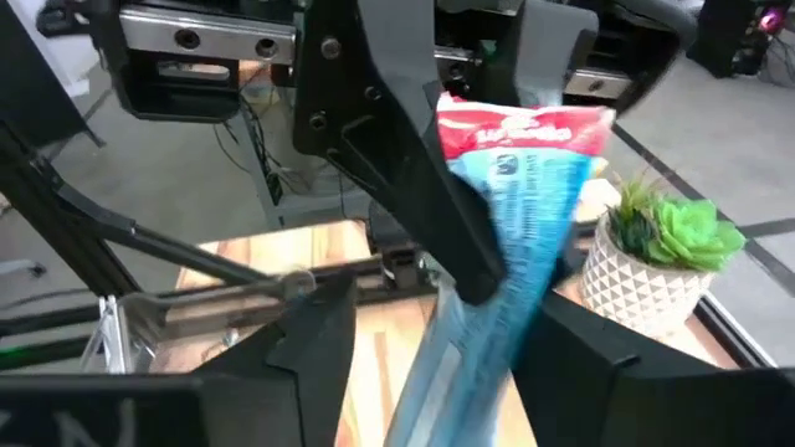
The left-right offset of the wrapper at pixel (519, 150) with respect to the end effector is 0.6 in to the right.
